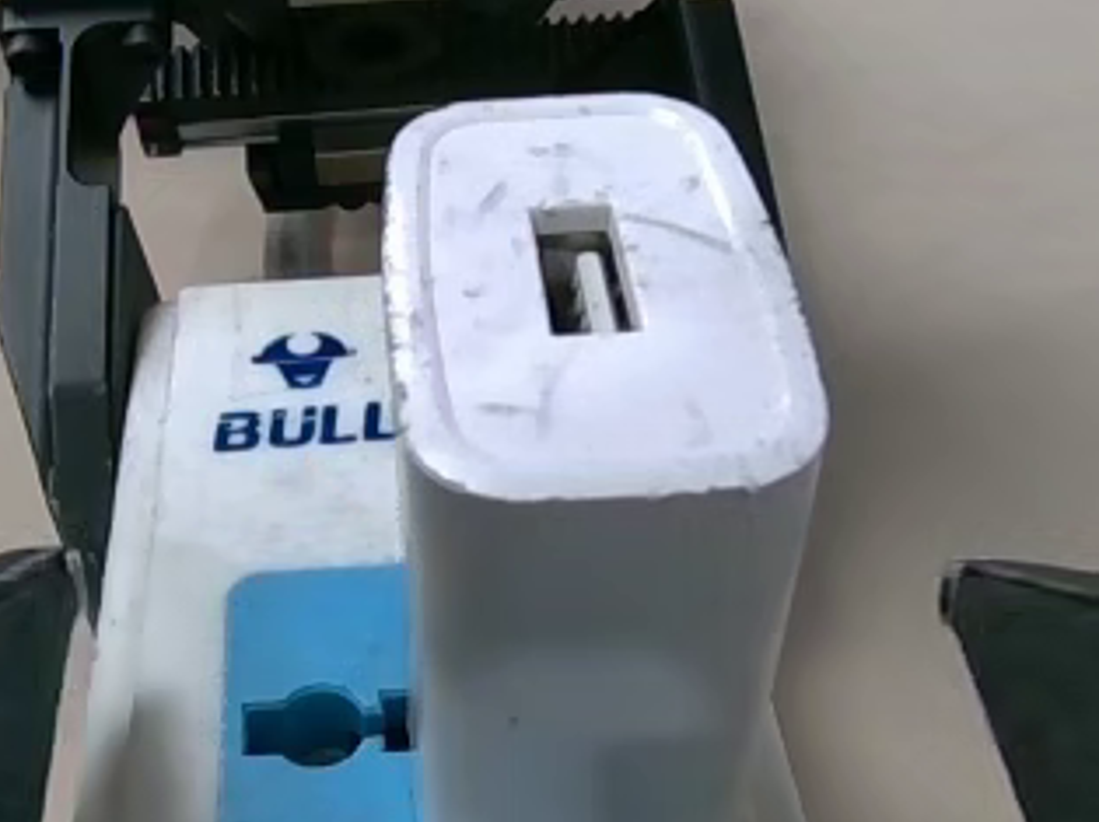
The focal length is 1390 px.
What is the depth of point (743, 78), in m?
0.162
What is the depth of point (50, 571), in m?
0.110
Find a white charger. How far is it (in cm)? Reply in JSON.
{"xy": [607, 376], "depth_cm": 8.3}
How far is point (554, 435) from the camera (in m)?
0.079
